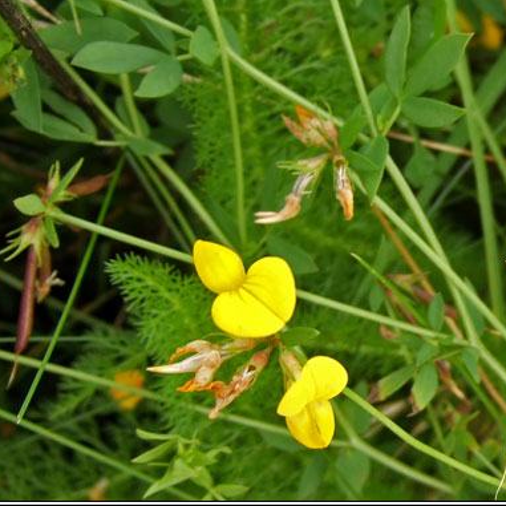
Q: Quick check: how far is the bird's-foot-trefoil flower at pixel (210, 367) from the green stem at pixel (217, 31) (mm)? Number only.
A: 42
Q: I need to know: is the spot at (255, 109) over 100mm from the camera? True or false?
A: True.
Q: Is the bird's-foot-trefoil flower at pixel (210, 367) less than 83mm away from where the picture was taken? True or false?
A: False.
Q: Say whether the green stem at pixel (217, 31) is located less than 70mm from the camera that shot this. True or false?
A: False.
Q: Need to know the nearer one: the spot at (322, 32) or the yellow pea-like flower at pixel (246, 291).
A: yellow pea-like flower at pixel (246, 291)
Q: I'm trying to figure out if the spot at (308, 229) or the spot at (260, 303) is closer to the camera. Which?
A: spot at (260, 303)
